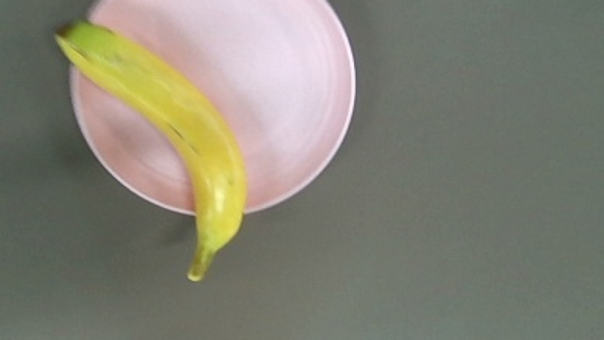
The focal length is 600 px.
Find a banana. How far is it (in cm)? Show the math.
Pixel: (135, 75)
Opposite edges: (114, 32), (230, 239)
Apparent size = √((230 - 114)² + (239 - 32)²) = 237 px
Actual size ≈ 16.6 cm
Depth = focal length × actual size / apparent size = 600 × 16.6 / 237 = 42.0 cm
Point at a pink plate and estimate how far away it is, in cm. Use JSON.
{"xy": [221, 11], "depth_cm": 41.4}
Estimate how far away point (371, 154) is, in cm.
46.4
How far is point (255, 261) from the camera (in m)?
0.505
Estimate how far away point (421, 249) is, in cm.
49.9
